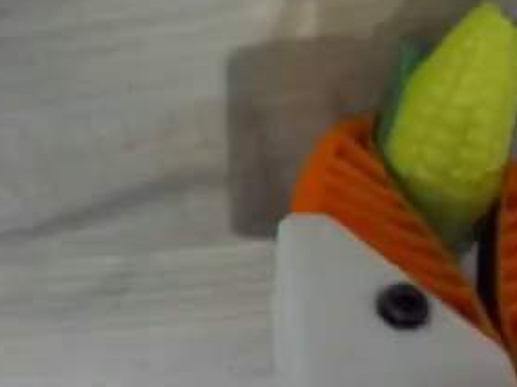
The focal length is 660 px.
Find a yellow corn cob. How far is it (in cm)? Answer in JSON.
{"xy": [463, 119], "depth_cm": 17.3}
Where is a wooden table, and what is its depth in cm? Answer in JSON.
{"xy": [13, 52], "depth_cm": 18.0}
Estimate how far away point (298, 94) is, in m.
0.190
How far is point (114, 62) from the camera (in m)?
0.182
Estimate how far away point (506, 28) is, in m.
0.173
